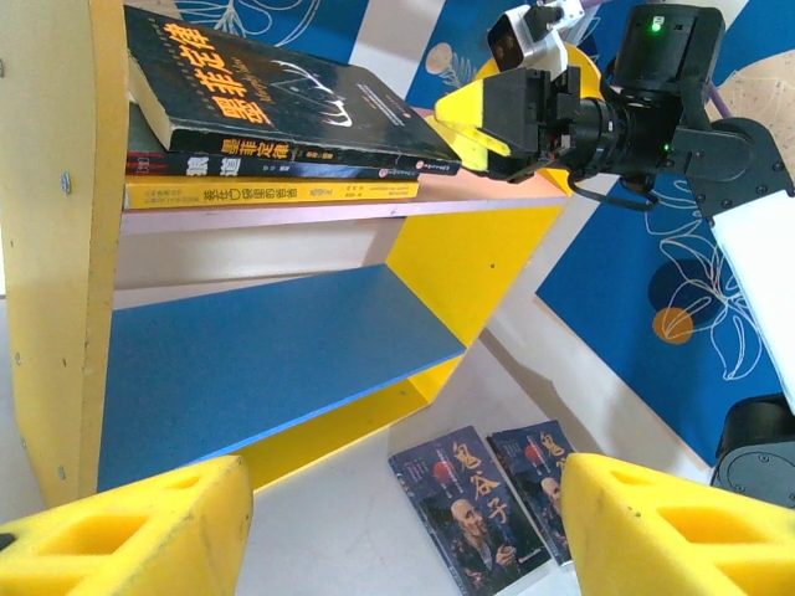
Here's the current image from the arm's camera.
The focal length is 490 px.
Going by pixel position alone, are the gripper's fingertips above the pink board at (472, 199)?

No.

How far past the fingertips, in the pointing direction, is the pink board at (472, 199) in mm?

356 mm more.

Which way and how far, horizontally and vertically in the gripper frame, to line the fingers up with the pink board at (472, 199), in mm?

Move 61 mm to the right and 36 mm down.

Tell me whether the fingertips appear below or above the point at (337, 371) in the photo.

In the photo, the fingertips are below the point at (337, 371).

